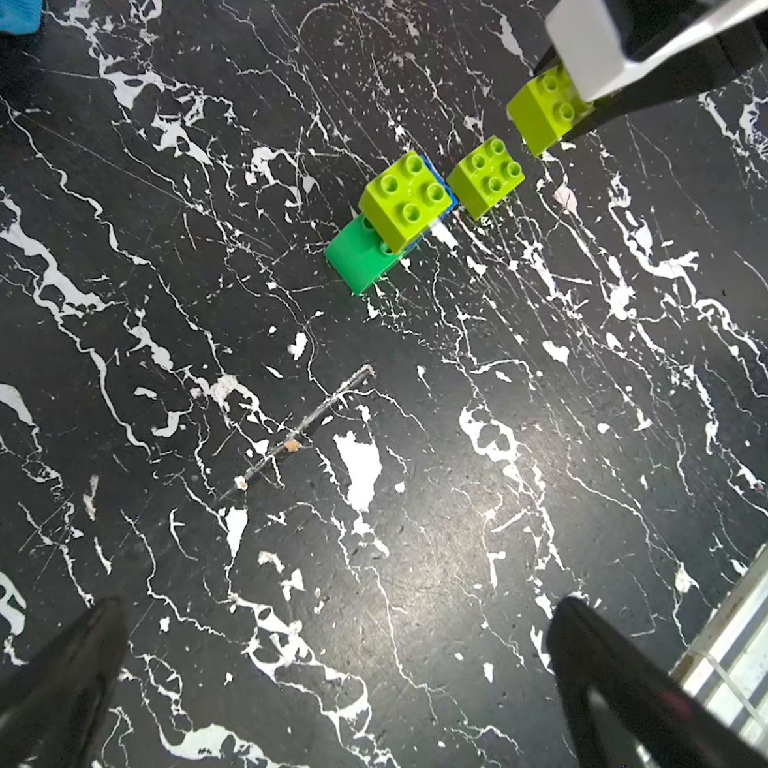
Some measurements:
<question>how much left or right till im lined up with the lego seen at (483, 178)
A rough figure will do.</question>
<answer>Right by 8 centimetres.</answer>
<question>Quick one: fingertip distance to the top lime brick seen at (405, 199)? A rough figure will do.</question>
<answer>17 centimetres.</answer>
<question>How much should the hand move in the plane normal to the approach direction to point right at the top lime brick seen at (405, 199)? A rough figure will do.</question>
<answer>Right by 3 centimetres; up by 6 centimetres.</answer>
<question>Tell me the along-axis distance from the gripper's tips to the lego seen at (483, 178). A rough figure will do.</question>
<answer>20 centimetres.</answer>
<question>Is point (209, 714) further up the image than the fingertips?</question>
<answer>No.</answer>
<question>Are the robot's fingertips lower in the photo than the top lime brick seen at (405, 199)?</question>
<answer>Yes.</answer>
